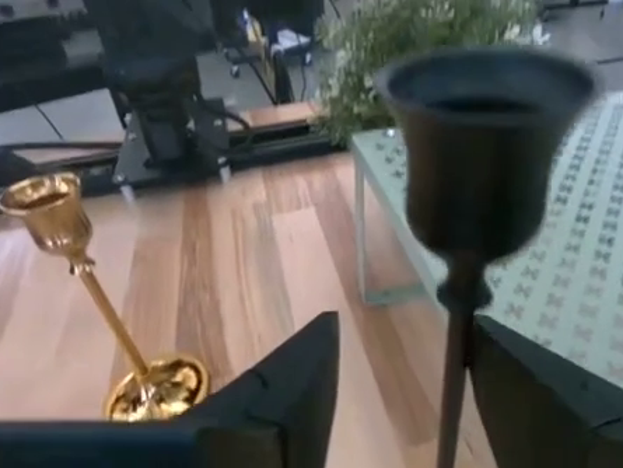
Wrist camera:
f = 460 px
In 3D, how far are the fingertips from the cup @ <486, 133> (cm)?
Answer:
About 5.5 cm
